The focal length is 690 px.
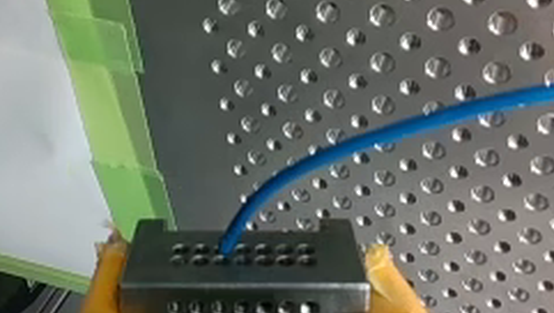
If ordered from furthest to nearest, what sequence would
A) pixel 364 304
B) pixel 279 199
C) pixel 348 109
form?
pixel 279 199, pixel 348 109, pixel 364 304

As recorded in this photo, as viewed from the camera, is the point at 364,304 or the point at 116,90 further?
the point at 116,90

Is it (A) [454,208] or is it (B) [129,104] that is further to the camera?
(B) [129,104]

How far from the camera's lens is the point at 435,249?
0.33 metres

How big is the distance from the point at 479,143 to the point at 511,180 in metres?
0.02

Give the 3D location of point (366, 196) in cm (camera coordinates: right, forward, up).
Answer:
(4.0, 31.6, -1.8)

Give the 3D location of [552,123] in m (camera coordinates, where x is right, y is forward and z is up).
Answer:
(0.100, 0.261, 0.012)

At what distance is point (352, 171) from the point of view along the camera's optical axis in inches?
12.14

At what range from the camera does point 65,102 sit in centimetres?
34.8

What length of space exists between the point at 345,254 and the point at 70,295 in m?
1.02

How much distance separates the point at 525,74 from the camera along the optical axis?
0.25 metres

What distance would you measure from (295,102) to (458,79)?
0.07m

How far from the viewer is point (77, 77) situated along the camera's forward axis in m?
0.33

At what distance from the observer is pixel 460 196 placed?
29.7 cm

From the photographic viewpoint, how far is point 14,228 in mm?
460

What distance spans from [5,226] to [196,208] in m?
0.17

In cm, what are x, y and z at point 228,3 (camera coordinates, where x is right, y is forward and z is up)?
(-1.9, 27.2, 6.0)

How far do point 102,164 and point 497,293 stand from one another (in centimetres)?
21.0

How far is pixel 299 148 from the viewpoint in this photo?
12.24 inches

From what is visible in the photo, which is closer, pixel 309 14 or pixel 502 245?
pixel 309 14

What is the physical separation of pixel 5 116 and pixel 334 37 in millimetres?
208

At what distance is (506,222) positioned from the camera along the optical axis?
298 millimetres

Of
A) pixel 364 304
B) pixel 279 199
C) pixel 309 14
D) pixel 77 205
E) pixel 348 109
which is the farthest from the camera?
pixel 77 205
